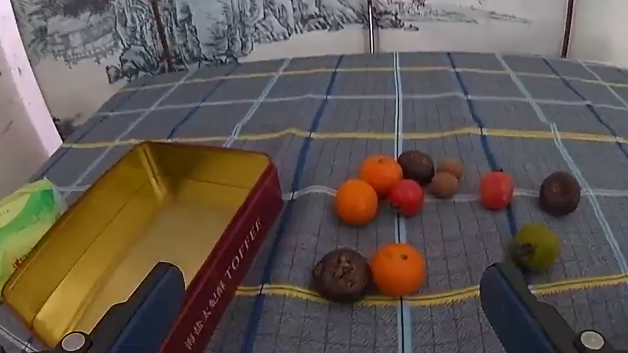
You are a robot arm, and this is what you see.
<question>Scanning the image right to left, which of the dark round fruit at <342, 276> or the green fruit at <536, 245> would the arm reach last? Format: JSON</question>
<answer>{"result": "the dark round fruit"}</answer>
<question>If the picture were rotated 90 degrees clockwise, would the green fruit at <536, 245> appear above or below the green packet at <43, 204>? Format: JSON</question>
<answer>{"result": "below"}</answer>
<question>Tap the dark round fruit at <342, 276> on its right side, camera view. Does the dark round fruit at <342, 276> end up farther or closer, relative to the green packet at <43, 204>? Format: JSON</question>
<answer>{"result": "closer"}</answer>
